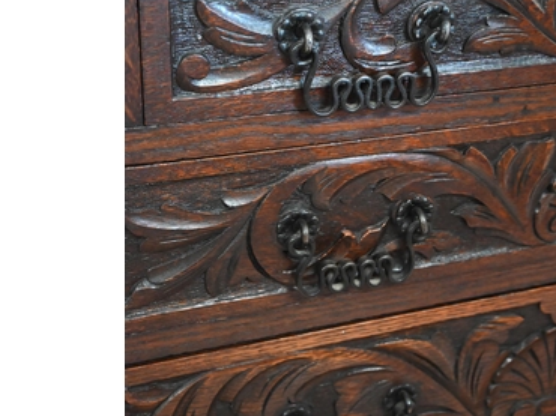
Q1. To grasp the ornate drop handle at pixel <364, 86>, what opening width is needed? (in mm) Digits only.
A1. 105

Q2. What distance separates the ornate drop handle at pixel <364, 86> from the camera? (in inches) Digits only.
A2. 40.4

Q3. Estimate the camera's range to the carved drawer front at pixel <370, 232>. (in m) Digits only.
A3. 1.058

